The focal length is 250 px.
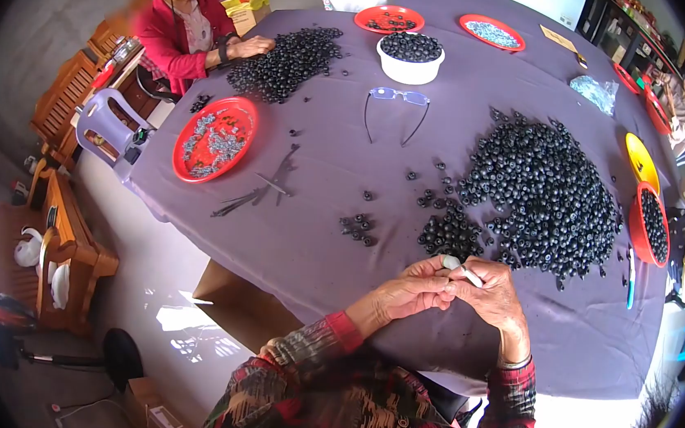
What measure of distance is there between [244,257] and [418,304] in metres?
0.322

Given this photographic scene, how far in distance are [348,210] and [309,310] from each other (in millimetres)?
189

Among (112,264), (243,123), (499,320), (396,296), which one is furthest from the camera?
(112,264)

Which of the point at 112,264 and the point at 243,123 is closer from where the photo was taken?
the point at 243,123

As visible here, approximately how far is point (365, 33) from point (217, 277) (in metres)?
0.895

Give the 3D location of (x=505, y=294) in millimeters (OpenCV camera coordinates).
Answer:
(202, 100, 255)

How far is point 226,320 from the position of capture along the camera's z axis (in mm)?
677

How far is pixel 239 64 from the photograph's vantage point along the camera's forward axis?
681 millimetres

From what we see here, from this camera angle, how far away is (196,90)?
2.203 feet

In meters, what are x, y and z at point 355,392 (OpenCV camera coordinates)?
(0.020, 0.252, 0.293)

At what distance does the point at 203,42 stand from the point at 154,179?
0.571m

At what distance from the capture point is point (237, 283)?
76.4 centimetres

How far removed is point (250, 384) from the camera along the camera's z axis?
0.838 ft

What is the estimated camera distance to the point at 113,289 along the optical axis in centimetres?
102.1

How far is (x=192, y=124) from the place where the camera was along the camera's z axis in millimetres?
581

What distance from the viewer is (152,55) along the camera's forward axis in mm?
533

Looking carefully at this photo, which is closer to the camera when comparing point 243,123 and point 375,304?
point 375,304

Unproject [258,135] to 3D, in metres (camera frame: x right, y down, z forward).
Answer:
(-0.194, -0.181, 0.545)

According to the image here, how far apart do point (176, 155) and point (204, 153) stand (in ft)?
0.299

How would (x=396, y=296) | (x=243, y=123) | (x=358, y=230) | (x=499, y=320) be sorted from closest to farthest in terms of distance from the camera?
(x=499, y=320), (x=396, y=296), (x=358, y=230), (x=243, y=123)

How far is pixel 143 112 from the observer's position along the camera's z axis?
4.518 feet

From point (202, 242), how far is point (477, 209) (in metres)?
0.559

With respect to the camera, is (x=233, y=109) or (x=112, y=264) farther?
(x=112, y=264)
